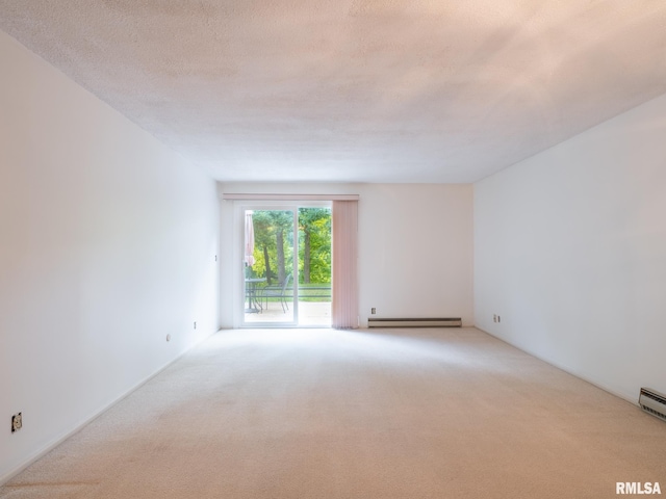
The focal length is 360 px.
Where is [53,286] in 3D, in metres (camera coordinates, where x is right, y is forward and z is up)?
(-1.75, 2.23, -0.23)

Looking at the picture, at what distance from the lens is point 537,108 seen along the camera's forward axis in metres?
2.81

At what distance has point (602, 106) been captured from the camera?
9.14 feet

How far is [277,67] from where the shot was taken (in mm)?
2125

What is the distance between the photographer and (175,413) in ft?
9.11

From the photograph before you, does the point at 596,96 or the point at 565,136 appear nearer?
the point at 596,96

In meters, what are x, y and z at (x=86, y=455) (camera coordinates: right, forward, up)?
(-1.51, 2.18, -1.26)

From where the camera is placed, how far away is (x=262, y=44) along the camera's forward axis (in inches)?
74.2

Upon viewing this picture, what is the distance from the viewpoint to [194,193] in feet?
15.4

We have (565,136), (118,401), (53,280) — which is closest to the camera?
(53,280)

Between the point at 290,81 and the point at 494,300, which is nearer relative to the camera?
the point at 290,81

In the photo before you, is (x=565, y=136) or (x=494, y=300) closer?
(x=565, y=136)

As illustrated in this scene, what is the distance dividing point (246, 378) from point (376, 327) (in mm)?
2817

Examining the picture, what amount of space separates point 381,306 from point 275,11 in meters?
4.89

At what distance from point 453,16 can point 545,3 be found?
0.39 meters

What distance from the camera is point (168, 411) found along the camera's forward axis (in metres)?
2.81

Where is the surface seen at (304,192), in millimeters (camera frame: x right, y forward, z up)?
(-468, 5832, 928)

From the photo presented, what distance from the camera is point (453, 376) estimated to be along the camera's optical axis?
3.57 metres

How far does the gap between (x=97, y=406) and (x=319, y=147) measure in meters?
3.02

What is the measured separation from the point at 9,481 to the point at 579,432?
3.47m

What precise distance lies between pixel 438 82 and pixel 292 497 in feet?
8.49

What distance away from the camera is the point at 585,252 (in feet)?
11.2

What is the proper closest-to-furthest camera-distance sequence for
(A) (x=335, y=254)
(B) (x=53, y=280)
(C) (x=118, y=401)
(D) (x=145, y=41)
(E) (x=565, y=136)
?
(D) (x=145, y=41) → (B) (x=53, y=280) → (C) (x=118, y=401) → (E) (x=565, y=136) → (A) (x=335, y=254)
